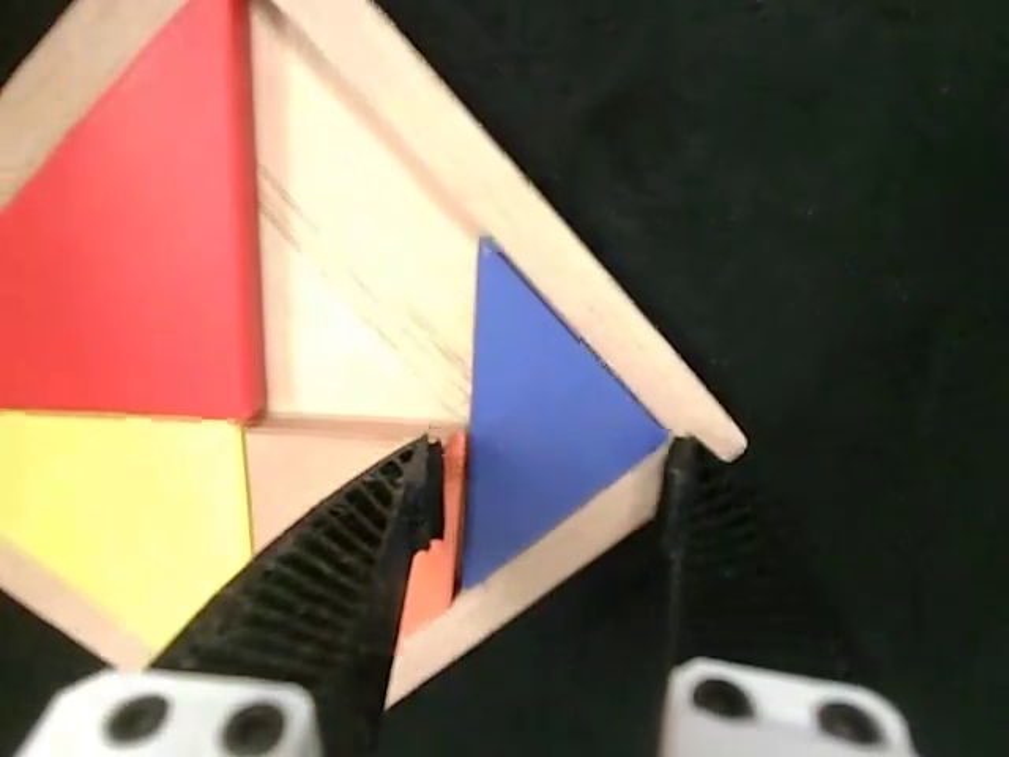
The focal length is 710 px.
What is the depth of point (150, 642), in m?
0.142
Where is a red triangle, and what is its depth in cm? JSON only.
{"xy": [144, 268], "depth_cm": 11.5}
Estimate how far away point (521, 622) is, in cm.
15.2
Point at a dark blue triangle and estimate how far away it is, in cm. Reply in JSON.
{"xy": [536, 410], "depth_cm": 13.0}
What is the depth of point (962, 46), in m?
0.119
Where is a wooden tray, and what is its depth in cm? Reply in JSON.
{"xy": [536, 237], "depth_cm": 12.1}
